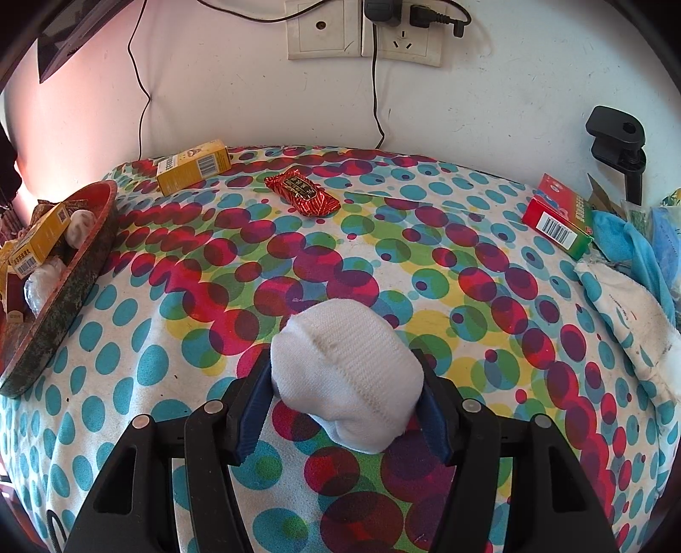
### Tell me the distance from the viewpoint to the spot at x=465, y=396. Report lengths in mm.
112 mm, roughly.

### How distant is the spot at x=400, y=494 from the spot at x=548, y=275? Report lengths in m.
0.188 m or so.

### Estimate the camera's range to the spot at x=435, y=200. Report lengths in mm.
214 mm or so.

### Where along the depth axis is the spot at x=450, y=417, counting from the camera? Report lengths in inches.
2.8 in.

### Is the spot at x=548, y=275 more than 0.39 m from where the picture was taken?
no

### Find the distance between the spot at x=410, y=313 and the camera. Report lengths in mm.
Looks like 143 mm.

